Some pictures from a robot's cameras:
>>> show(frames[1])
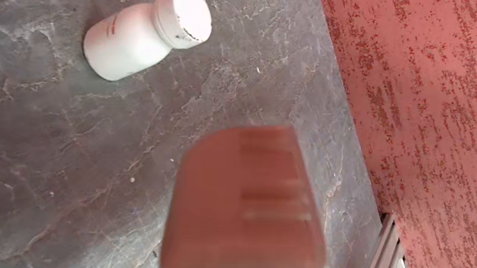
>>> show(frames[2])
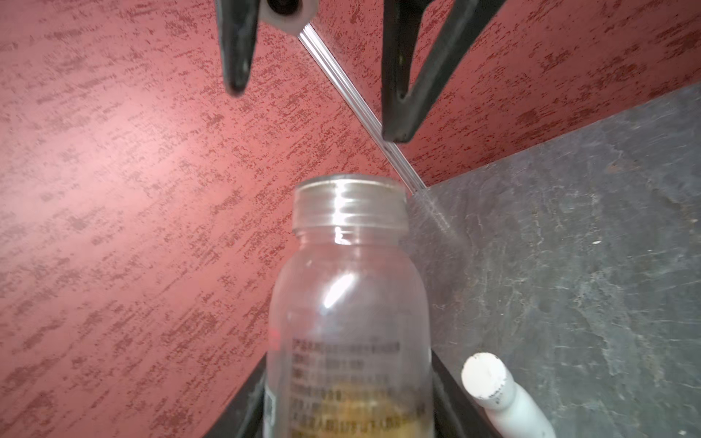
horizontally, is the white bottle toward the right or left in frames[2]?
right

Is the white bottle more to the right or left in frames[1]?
left

